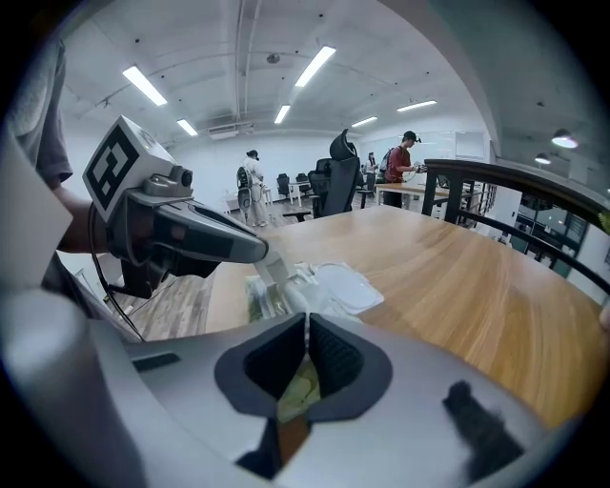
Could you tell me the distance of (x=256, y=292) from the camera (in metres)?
0.15

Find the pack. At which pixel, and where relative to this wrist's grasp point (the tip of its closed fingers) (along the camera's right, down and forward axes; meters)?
[256, 297], offset (-0.049, 0.005, 0.036)

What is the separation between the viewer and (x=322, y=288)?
156 mm

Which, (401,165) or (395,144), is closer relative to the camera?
(401,165)

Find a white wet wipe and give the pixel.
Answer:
(274, 270)

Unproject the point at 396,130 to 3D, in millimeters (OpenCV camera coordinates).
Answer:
(3005, -3895, 3712)

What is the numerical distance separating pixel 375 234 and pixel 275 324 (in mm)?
397

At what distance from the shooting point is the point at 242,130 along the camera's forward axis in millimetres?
3839

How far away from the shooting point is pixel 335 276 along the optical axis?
180mm

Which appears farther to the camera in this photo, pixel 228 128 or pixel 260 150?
pixel 260 150

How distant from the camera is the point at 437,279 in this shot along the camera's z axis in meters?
0.21

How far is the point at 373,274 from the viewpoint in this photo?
0.842ft

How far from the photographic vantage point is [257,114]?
3.83 meters

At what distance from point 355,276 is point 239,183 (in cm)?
270.4

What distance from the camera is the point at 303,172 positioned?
5336mm

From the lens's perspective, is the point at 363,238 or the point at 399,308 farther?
the point at 363,238

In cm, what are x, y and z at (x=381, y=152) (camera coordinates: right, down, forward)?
(265.5, -332.6, 443.9)

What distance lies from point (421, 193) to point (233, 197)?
4856mm

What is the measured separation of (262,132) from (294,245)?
18.530ft
